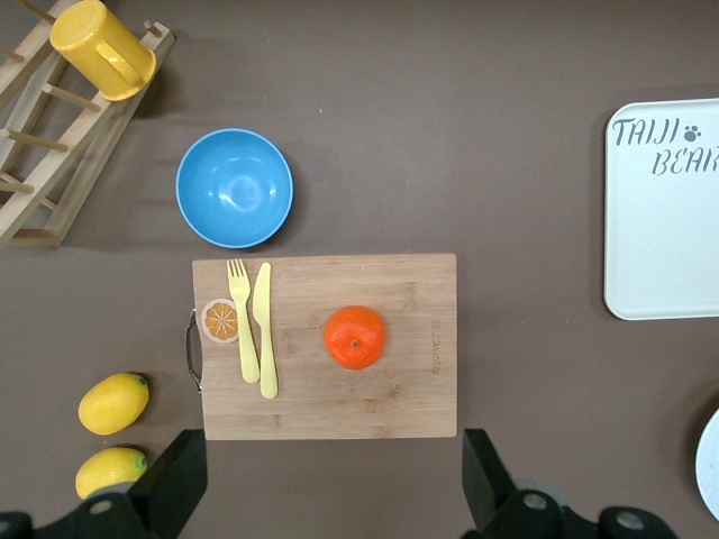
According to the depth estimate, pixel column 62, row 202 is 520 millimeters from the camera.
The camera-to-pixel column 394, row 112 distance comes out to 533 millimeters.
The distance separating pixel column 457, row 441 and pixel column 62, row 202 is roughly 578 millimeters.
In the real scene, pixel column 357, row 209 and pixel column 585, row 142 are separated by 292 millimeters, point to point.
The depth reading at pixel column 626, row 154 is 532 millimeters.
